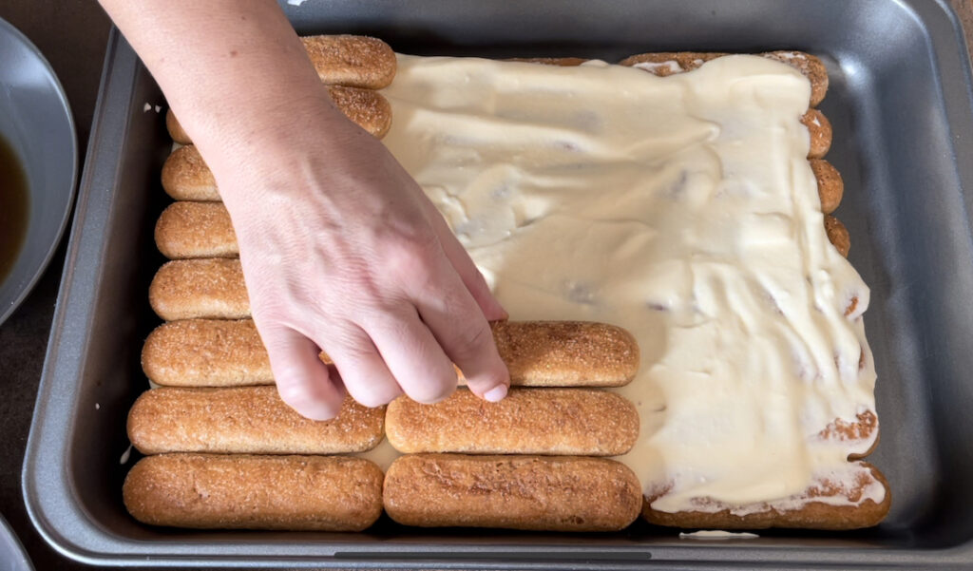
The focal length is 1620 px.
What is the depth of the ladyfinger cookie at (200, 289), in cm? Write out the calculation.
Endpoints: (149, 291), (247, 289)
Physical size ≈ 4.3 cm
Apparent size = √((247 − 149)² + (291 − 289)²) = 98 px
Distance = focal length × physical size / apparent size = 1620 × 4.3 / 98 = 71.1 cm
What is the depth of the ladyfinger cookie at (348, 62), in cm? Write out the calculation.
Endpoints: (307, 55), (397, 66)
Physical size ≈ 4.1 cm
Apparent size = √((397 − 307)² + (66 − 55)²) = 91 px
Distance = focal length × physical size / apparent size = 1620 × 4.1 / 91 = 73.0 cm
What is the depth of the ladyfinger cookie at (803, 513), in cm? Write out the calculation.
Endpoints: (649, 523), (885, 477)
Physical size ≈ 10.2 cm
Apparent size = √((885 − 649)² + (523 − 477)²) = 240 px
Distance = focal length × physical size / apparent size = 1620 × 10.2 / 240 = 68.8 cm
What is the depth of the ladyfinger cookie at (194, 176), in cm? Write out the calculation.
Endpoints: (160, 179), (214, 179)
Physical size ≈ 2.4 cm
Apparent size = 214 − 160 = 54 px
Distance = focal length × physical size / apparent size = 1620 × 2.4 / 54 = 72.0 cm
